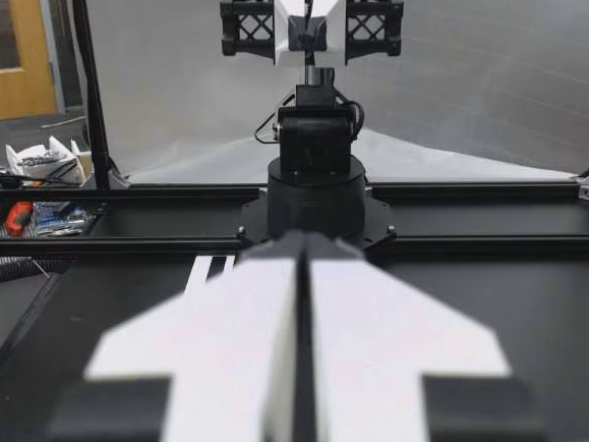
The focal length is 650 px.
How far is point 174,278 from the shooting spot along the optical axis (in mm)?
764

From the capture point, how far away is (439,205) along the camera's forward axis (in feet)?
3.154

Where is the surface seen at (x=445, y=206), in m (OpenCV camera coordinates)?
(0.222, -0.022, 0.957)

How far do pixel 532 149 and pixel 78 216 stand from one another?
78.5 cm

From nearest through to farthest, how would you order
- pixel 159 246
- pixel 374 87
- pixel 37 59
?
pixel 159 246 → pixel 374 87 → pixel 37 59

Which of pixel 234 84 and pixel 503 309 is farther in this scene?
pixel 234 84

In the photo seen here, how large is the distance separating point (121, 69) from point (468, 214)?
580 mm

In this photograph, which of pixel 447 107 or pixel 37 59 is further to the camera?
pixel 37 59

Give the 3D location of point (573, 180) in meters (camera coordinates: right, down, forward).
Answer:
(0.434, -0.063, 1.008)

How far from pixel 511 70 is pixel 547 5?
119 mm

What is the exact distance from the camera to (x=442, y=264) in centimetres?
78.2

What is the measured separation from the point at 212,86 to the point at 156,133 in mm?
126

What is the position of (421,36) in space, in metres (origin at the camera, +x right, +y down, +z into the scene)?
(0.216, -0.314, 1.102)

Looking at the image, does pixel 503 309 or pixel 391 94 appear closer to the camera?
pixel 503 309

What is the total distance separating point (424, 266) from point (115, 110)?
573 mm

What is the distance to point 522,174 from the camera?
3.647 feet

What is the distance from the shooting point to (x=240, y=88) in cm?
112.3

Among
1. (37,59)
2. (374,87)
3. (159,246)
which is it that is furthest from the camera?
(37,59)

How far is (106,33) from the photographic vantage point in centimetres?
98.4

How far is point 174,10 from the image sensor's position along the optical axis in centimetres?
101.7

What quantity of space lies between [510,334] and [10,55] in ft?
8.745

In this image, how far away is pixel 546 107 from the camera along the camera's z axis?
111.9 centimetres

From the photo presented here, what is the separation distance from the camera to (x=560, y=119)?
1119mm
